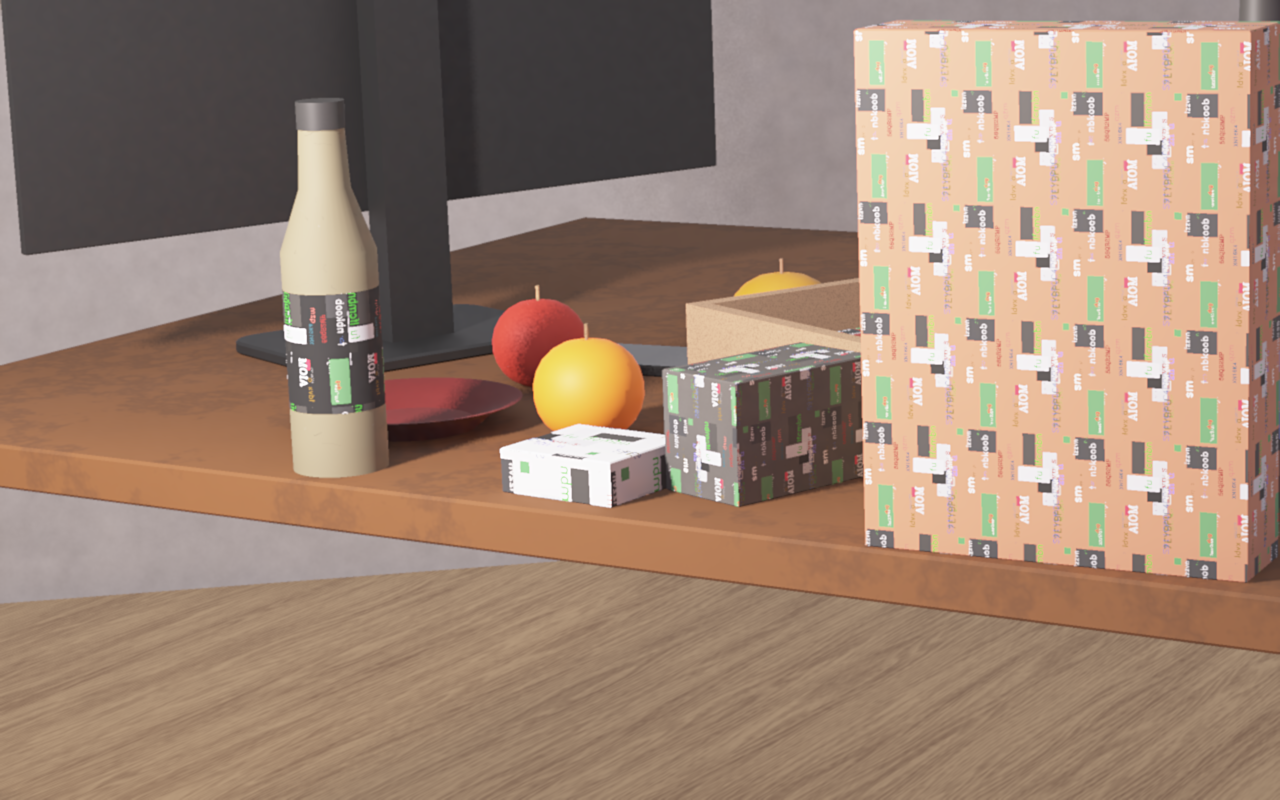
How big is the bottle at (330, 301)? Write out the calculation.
Actual size ≈ 23.4 cm
Edge pixels: (319, 98), (341, 476)
Size in the image = √((341 - 319)² + (476 - 98)²) = 379 px
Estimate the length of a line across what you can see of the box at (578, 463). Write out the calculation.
Actual size ≈ 9.9 cm
Edge pixels: (501, 454), (665, 474)
Size in the image = √((665 - 501)² + (474 - 454)²) = 165 px
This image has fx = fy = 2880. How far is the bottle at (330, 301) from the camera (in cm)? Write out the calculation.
Depth = focal length · actual size / size in the image = 2880 · 23.4 / 379 = 177.8 cm
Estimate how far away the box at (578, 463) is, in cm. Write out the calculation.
Depth = focal length · actual size / size in the image = 2880 · 9.9 / 165 = 172.8 cm
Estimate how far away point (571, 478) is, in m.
1.700
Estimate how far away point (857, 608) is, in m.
4.479
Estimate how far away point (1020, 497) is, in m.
1.529
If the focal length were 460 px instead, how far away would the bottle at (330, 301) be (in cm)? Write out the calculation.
Depth = focal length · actual size / size in the image = 460 · 23.4 / 379 = 28.4 cm
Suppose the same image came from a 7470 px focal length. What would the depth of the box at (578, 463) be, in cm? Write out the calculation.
Depth = focal length · actual size / size in the image = 7470 · 9.9 / 165 = 448.2 cm
